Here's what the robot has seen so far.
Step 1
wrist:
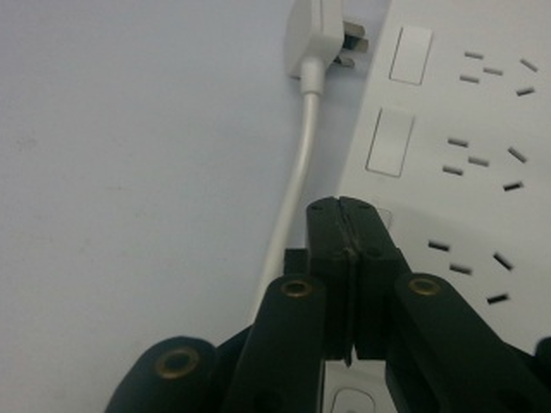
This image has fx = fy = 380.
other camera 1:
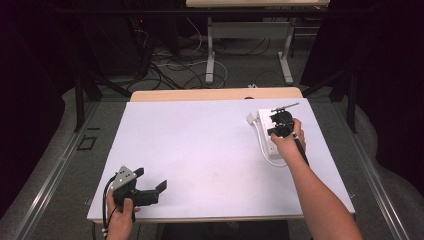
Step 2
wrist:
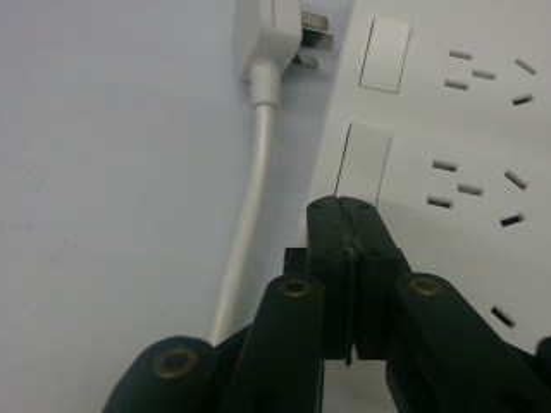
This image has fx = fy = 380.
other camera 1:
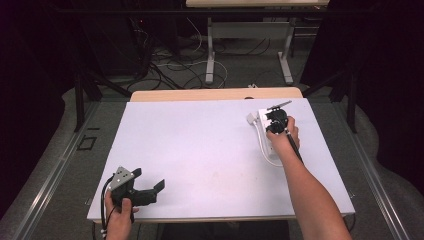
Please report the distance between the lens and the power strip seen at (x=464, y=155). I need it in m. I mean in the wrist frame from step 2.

0.120

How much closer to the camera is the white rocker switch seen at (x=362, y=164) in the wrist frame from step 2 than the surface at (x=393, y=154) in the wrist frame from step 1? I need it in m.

0.026

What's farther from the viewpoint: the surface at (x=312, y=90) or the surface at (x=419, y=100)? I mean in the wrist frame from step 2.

surface at (x=312, y=90)

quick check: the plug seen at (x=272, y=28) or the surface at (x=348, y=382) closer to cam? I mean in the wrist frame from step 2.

surface at (x=348, y=382)

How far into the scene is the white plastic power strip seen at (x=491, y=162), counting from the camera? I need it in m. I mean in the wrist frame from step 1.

0.141

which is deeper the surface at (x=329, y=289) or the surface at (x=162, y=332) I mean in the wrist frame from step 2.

surface at (x=162, y=332)

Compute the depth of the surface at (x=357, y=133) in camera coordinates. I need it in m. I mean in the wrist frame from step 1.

0.153

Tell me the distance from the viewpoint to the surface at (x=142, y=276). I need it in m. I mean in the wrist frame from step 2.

0.144

